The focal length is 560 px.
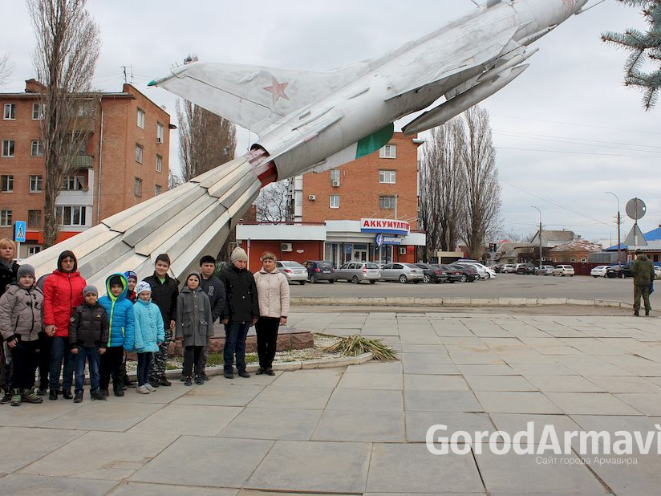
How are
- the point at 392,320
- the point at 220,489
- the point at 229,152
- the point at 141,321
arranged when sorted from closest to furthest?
the point at 220,489 < the point at 141,321 < the point at 392,320 < the point at 229,152

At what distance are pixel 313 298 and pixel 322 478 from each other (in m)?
15.7

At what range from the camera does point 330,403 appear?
18.9 ft

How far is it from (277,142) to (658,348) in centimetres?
750

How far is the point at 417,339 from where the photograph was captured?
1033 centimetres

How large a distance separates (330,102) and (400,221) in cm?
3168

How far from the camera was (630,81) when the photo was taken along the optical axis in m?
3.57

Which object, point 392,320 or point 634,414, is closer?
point 634,414

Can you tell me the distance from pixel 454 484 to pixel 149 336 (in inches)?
155

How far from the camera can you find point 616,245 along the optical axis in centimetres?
7280

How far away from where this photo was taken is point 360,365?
25.6ft

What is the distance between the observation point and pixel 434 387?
6.47m

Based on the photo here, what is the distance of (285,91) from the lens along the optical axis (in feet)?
36.6

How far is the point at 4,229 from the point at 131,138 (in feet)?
33.8

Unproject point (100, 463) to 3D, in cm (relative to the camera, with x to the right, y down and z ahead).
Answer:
(-166, 156, 414)

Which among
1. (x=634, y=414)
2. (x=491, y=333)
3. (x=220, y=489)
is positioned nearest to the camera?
(x=220, y=489)

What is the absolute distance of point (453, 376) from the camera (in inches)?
277

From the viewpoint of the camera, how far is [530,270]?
59.0m

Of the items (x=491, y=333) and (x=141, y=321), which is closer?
(x=141, y=321)

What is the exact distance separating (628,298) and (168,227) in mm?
18830

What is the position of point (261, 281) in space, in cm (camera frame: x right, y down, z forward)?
(-91, 44, 739)

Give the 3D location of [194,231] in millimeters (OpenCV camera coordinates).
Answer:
(-2182, -267, 9101)

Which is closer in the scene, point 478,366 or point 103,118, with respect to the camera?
point 478,366
